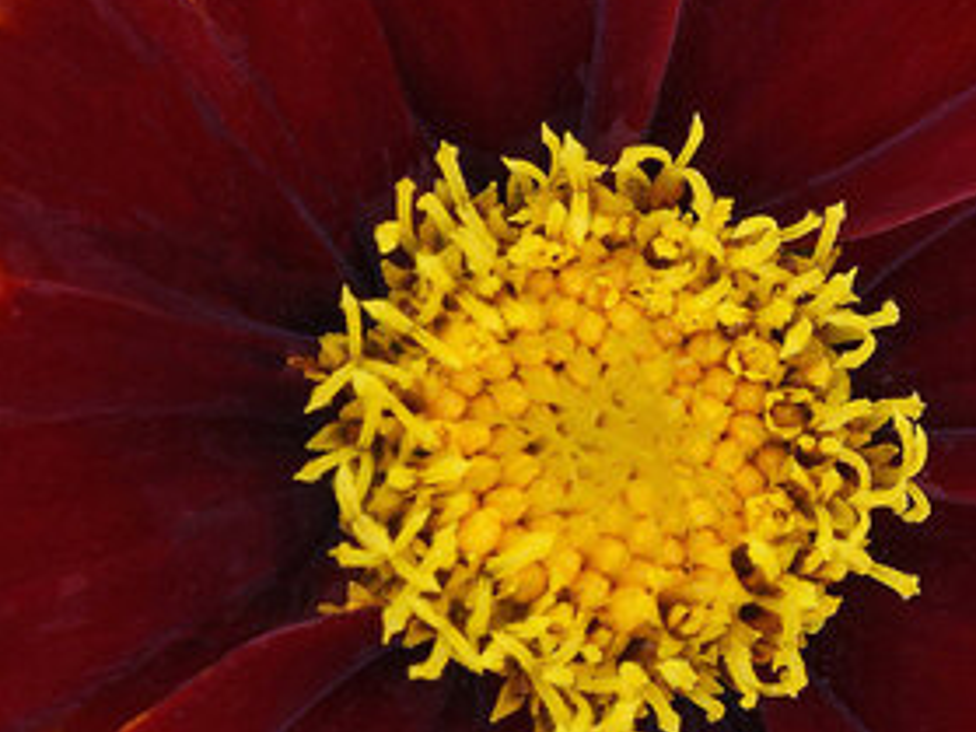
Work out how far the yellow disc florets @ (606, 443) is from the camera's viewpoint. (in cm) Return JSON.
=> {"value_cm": 12.3}
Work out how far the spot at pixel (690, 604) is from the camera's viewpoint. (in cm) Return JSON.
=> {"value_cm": 12.2}
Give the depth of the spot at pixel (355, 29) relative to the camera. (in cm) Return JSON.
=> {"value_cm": 11.8}
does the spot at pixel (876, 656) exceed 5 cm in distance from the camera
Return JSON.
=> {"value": true}
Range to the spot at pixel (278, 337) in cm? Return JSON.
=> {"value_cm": 12.1}
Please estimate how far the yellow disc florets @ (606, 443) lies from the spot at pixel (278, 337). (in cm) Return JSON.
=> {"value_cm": 0.8}
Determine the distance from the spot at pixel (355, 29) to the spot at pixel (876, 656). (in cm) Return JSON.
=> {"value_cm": 1.8}
